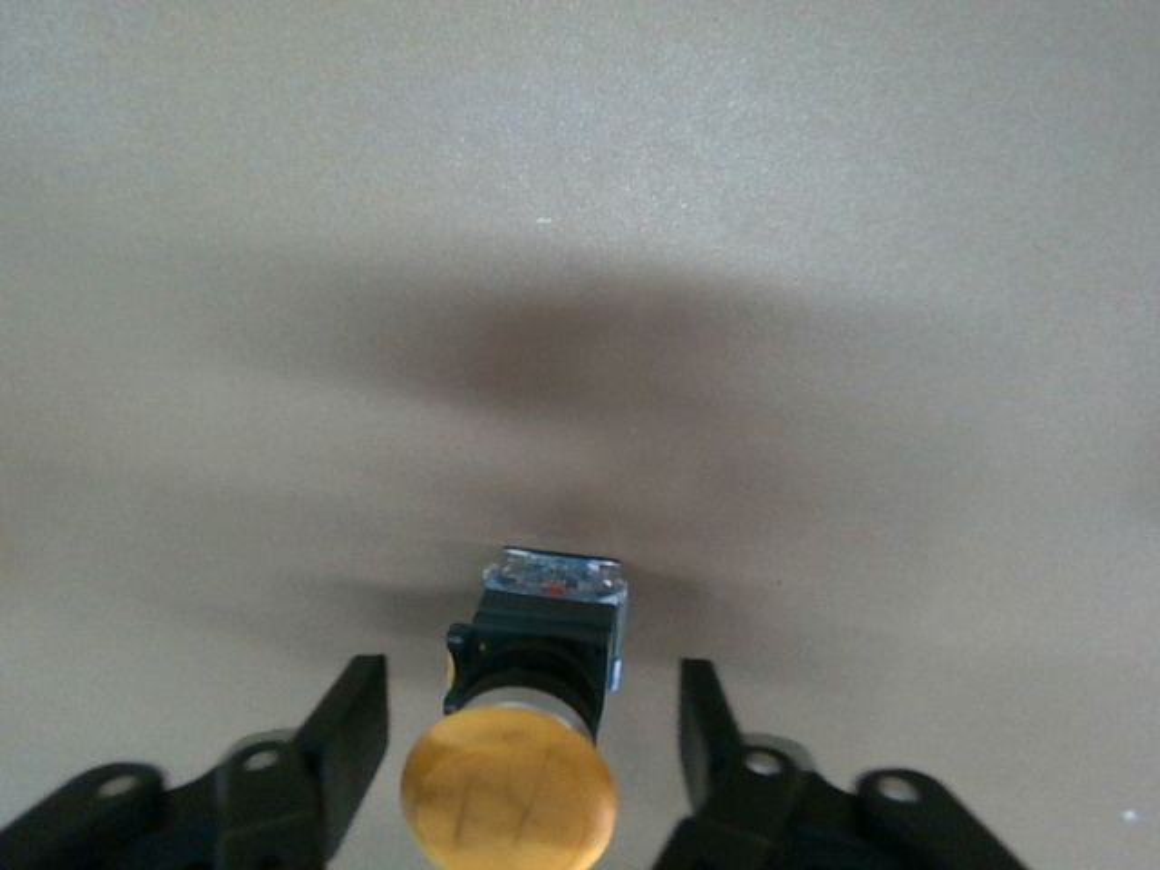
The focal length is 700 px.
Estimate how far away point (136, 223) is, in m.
0.173
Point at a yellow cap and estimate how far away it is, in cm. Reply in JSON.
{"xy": [504, 789], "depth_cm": 11.8}
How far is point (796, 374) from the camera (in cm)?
17.4
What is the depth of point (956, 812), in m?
0.099
